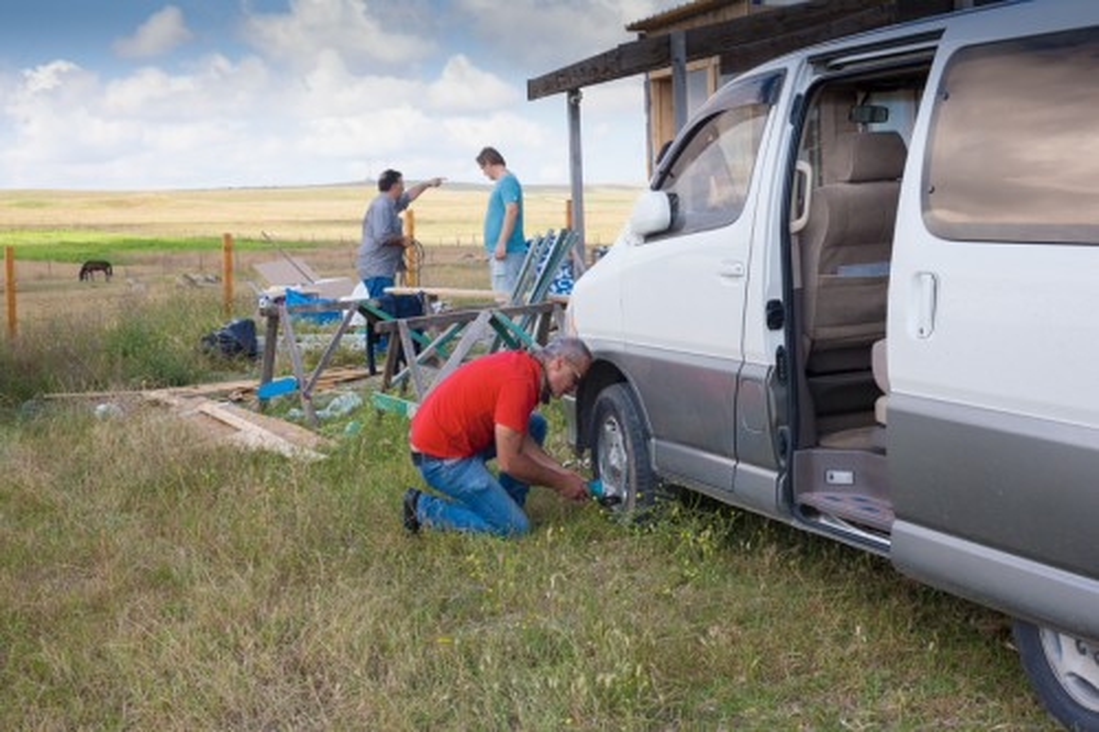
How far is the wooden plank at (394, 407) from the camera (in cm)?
928.9
